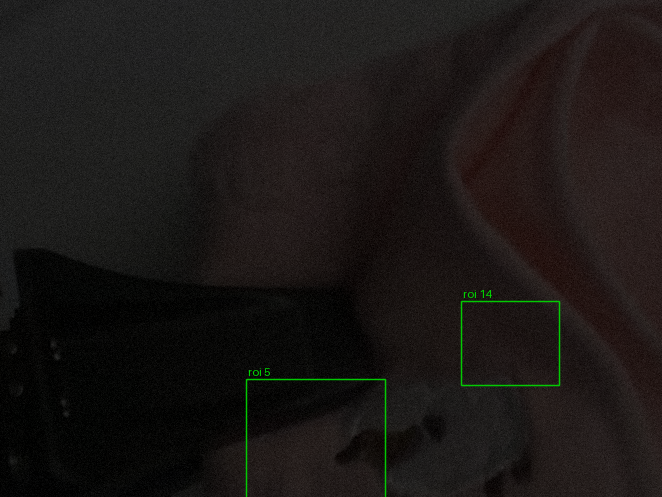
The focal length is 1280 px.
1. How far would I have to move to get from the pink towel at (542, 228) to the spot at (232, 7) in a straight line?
5.7 in
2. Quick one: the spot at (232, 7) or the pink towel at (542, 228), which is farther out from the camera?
the spot at (232, 7)
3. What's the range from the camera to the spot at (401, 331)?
10.3 in
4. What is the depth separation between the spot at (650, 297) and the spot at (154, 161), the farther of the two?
4.5 in
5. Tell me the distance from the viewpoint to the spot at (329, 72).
14.4 in
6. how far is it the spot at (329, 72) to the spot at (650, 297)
5.2 in
